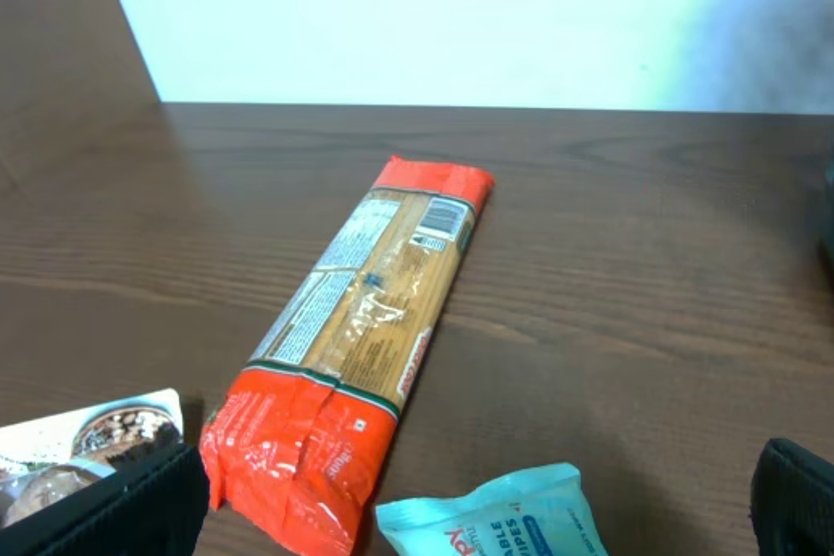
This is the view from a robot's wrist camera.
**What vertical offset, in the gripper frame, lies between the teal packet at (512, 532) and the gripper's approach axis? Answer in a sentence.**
The up/down offset of the teal packet at (512, 532) from the tool axis, in the gripper's frame, is 3.3 in down.

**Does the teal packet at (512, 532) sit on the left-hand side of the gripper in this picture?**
no

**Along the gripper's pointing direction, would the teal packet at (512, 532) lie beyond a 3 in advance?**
no

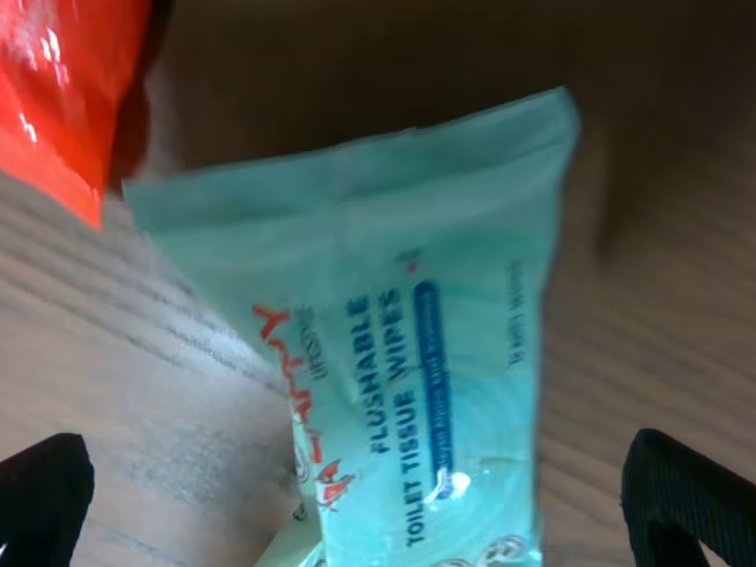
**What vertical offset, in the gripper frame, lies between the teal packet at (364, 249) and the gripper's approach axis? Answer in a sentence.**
The up/down offset of the teal packet at (364, 249) from the tool axis, in the gripper's frame, is 1.5 in up.

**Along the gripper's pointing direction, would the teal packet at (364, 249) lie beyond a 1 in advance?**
no

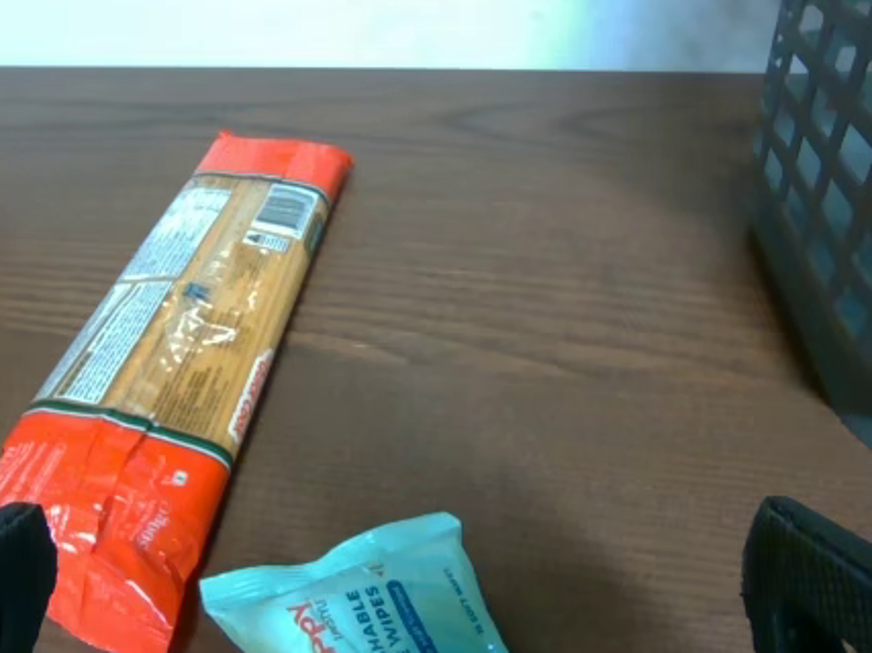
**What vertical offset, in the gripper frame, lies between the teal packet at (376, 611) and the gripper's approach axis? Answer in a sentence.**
The up/down offset of the teal packet at (376, 611) from the tool axis, in the gripper's frame, is 3.2 in down.

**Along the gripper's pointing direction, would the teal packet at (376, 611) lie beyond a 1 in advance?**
yes

